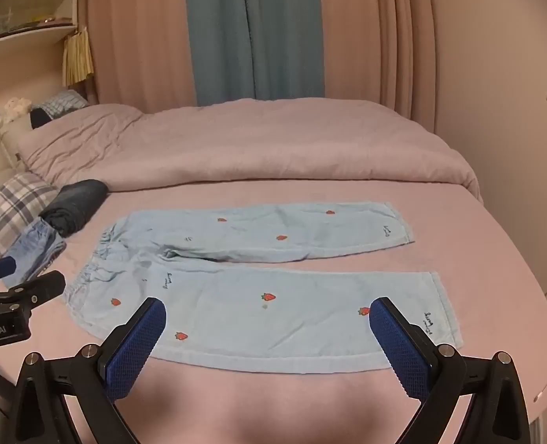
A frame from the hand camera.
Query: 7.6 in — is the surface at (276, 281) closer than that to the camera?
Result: no
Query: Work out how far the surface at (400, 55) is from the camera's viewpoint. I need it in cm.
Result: Estimated at 113 cm.
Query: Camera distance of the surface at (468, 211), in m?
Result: Approximately 0.48 m.
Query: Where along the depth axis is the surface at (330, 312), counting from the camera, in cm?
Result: It's about 31 cm away.
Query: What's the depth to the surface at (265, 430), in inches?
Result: 8 in from the camera.
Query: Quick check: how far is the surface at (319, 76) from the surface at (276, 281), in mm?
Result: About 1392 mm apart.
